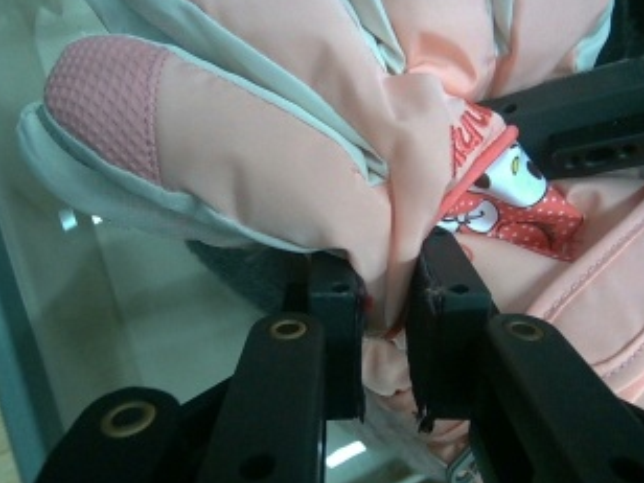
Give the depth of the glove @ (291,128) relative to the camera. In millimetres, please.
70 mm
Tell me if the spot at (187,120) is beyond 100 mm from the camera. Return a boolean.
false
Tell me the distance from the viewpoint to the spot at (176,352). In millimetres, please.
166 mm
distance from camera to the spot at (624,203)? In millimetres, please.
93 mm
